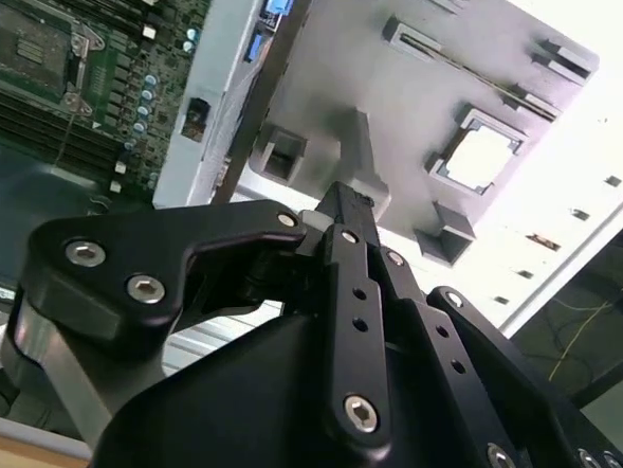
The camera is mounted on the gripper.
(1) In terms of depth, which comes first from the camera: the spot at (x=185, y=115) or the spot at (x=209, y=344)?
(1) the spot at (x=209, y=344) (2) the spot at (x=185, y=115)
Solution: (2)
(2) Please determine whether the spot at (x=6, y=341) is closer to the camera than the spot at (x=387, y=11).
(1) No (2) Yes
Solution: (2)
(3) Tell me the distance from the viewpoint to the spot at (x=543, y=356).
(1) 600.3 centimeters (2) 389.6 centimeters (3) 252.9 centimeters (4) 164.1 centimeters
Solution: (4)
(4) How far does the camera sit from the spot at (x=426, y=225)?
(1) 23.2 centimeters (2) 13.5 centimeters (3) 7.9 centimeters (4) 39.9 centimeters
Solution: (4)
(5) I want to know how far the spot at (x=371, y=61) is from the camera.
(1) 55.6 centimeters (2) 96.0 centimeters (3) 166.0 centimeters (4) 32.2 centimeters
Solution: (4)
